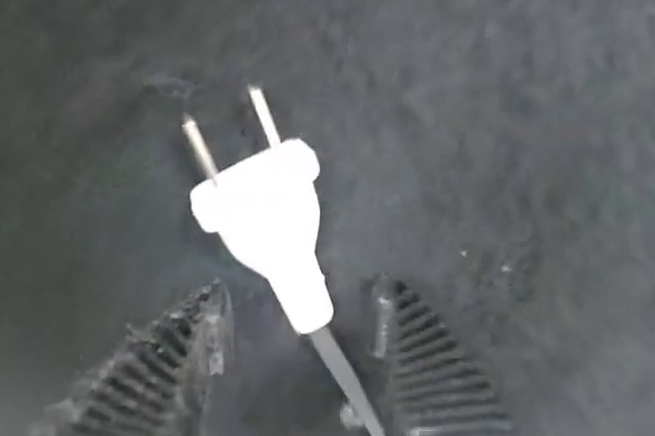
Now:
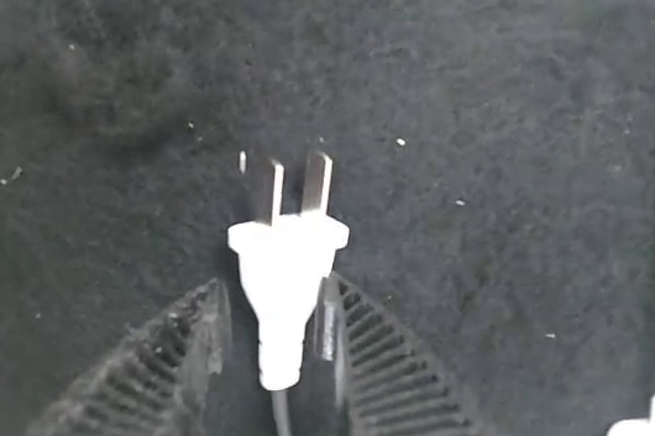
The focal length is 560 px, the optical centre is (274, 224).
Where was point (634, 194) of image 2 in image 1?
out of view
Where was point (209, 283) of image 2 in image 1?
moved
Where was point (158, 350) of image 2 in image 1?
on the gripper
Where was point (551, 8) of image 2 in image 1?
out of view
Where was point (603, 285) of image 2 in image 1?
out of view
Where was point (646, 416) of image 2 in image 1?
out of view
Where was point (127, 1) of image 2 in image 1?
out of view
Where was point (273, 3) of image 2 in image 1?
out of view
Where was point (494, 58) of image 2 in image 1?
out of view
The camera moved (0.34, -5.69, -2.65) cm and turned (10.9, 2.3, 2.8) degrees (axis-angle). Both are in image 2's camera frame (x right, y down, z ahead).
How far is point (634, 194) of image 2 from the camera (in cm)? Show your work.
In image 1: out of view, so can't triangulate
Depth by eye ~ 12.8 cm
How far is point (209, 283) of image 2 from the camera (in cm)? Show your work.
In image 1: it moved, so can't triangulate
Depth by eye ~ 12.2 cm
